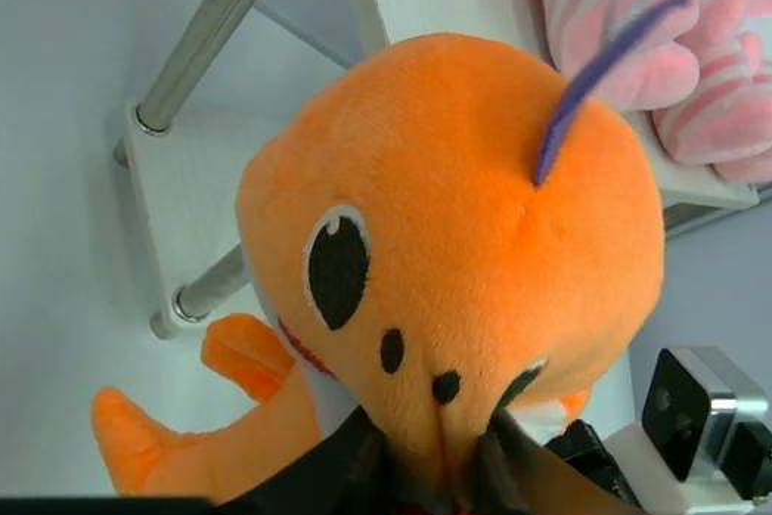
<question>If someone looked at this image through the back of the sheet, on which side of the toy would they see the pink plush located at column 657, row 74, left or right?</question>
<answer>Left</answer>
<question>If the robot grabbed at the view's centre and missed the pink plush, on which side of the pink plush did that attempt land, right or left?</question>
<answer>Left</answer>
